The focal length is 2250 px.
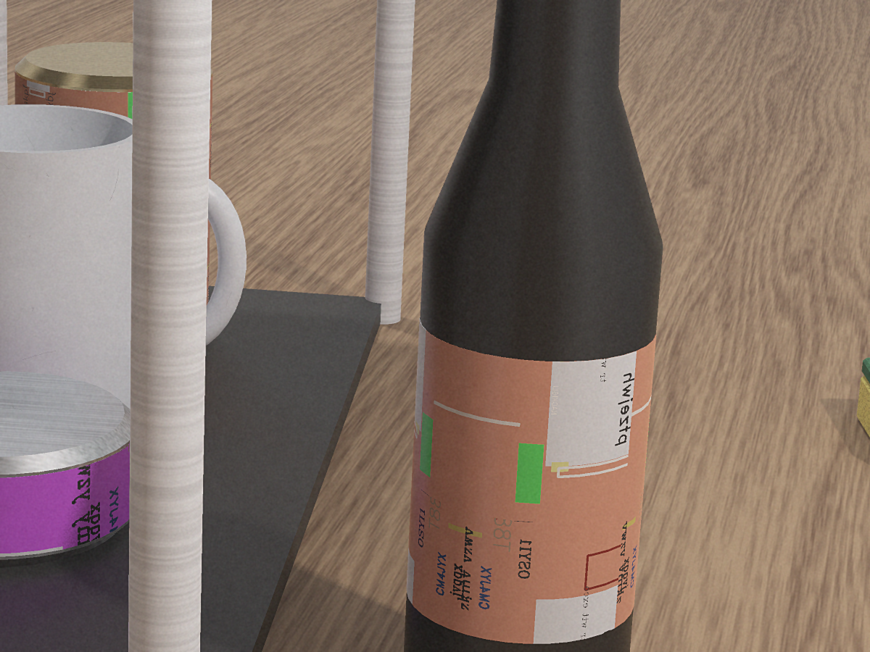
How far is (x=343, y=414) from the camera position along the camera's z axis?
0.822 metres

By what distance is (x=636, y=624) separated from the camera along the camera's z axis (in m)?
0.675

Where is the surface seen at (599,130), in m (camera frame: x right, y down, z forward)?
(0.039, -0.047, 0.541)

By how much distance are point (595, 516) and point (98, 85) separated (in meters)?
0.332

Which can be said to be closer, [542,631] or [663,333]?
[542,631]

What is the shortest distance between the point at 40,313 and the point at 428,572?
236 mm

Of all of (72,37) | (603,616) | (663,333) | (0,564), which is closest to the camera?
(603,616)

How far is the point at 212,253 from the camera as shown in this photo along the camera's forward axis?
1033 millimetres

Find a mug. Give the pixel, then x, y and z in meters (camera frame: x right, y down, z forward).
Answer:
[82,245], at (-0.119, -0.027, 0.758)

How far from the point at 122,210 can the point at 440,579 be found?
24.7cm

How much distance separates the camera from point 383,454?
2.623 ft

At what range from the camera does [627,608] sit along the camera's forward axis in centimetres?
58.3

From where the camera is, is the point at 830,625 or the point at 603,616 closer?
the point at 603,616

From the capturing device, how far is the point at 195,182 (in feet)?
1.474

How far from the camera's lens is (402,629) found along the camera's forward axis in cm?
66.3

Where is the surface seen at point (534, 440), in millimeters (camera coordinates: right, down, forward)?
(24, 28, 550)

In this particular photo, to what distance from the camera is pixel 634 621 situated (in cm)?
67.7

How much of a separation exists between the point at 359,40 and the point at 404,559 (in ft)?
2.913
